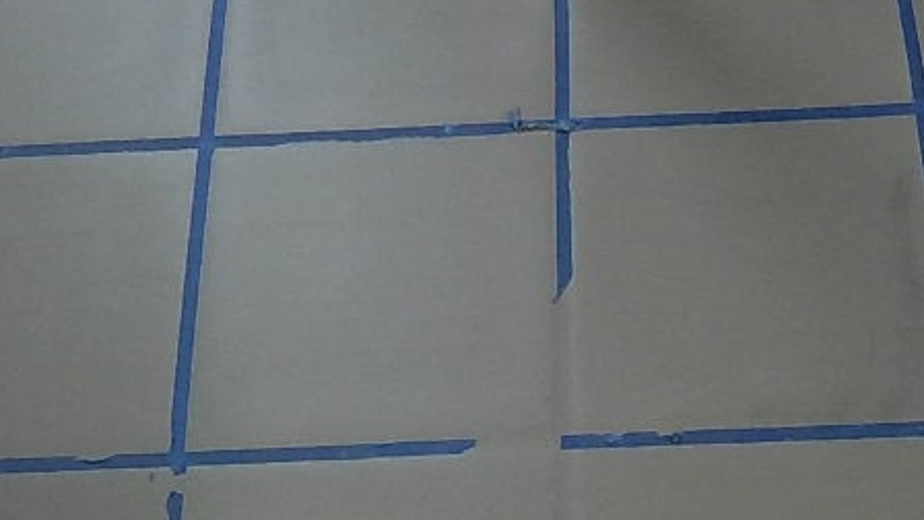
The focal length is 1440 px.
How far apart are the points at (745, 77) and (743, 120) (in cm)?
3.5
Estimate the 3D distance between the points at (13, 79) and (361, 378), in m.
0.366
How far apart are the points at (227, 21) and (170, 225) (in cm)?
17.5
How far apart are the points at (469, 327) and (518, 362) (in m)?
0.040
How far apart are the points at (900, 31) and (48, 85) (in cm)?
60.1
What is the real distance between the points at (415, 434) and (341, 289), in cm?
11.8
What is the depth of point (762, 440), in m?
0.876
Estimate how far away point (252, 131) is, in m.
0.992
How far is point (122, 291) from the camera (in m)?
0.947
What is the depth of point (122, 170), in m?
0.989
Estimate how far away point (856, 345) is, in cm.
90.0
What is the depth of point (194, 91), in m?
1.007
